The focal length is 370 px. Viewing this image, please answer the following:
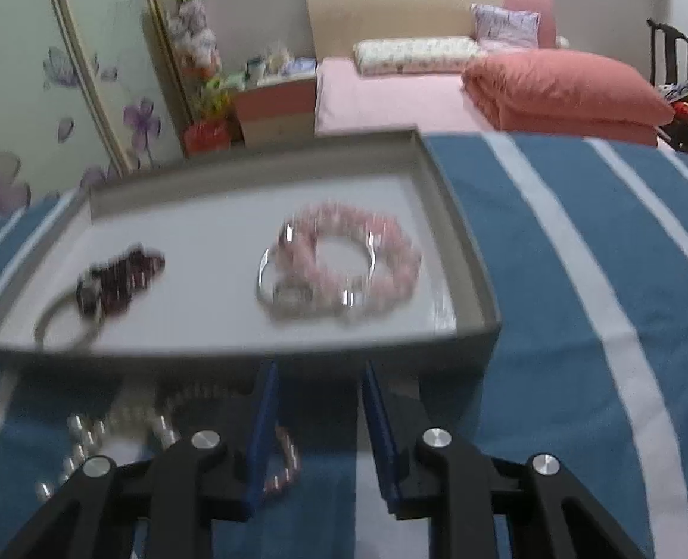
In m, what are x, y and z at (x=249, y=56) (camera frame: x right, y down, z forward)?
(-0.545, -1.344, 1.858)

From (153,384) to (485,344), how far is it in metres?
0.162

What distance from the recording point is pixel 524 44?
5.177 feet

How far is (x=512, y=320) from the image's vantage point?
179 millimetres

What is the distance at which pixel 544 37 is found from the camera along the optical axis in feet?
5.330

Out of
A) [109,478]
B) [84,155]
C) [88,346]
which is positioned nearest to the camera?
[109,478]

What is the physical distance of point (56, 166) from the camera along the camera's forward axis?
39.60 inches

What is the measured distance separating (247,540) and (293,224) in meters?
0.178

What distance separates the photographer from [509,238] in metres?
0.224

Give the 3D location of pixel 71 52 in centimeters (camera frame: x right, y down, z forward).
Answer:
(-110.4, -94.9, 96.9)

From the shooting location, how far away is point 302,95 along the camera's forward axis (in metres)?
1.738

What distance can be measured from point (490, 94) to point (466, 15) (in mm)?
1046

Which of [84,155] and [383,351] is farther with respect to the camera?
[84,155]

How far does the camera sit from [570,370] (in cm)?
15.2

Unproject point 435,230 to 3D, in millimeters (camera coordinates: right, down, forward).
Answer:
(59, -31, 231)

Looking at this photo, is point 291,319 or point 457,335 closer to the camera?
point 457,335

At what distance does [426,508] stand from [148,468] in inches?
2.36

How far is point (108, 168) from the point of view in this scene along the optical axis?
1325 mm

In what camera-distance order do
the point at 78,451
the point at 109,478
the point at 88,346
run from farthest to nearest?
1. the point at 88,346
2. the point at 78,451
3. the point at 109,478

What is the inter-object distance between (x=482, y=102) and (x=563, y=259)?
1.195 meters

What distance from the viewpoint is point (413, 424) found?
0.083m

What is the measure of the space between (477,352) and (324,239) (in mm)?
129

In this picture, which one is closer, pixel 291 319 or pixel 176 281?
pixel 291 319
